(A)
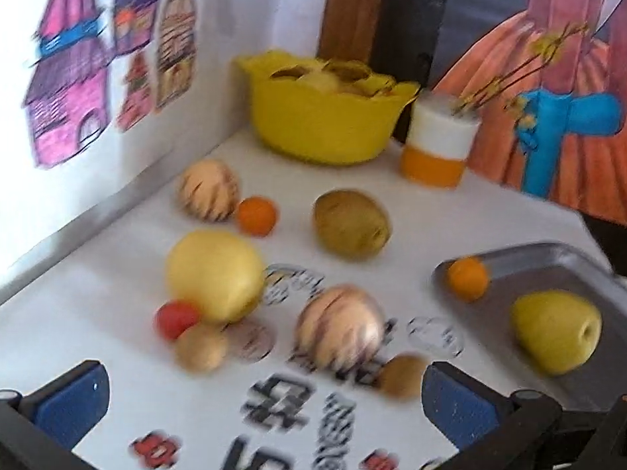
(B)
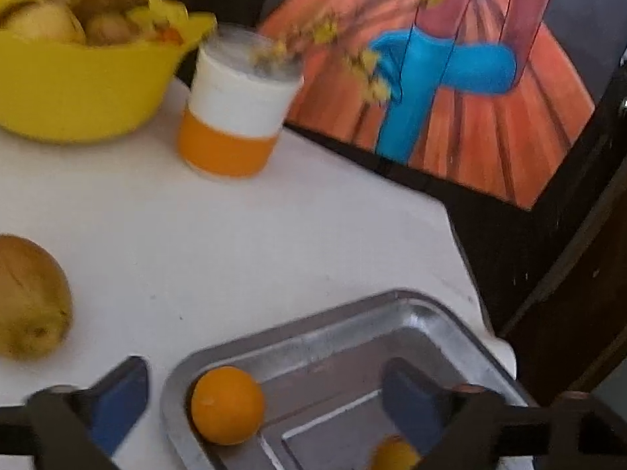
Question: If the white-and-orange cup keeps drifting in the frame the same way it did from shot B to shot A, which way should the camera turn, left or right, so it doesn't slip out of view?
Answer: Right

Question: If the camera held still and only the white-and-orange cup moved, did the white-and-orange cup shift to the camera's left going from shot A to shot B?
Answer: Yes

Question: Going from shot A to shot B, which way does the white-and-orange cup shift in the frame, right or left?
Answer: Left

